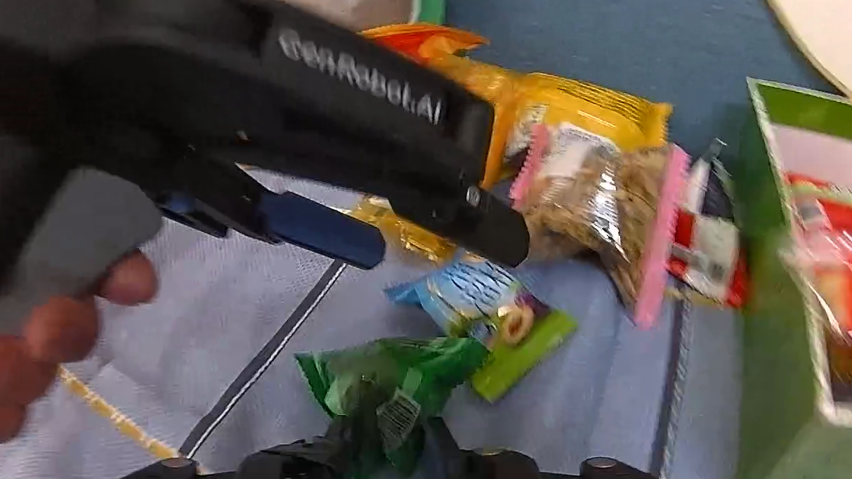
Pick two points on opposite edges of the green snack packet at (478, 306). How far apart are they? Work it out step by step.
Actual size ≈ 5.0 cm
Endpoints: (442, 267), (534, 365)
Apparent size = √((534 - 442)² + (365 - 267)²) = 134 px
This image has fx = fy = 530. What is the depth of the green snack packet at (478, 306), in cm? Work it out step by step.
Distance from the camera = focal length × actual size / apparent size = 530 × 5.0 / 134 = 19.8 cm
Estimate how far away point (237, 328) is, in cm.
22.5
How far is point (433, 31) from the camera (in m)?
0.247
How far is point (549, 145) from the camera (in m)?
0.217
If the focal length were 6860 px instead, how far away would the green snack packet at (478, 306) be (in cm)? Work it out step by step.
Distance from the camera = focal length × actual size / apparent size = 6860 × 5.0 / 134 = 256.0 cm
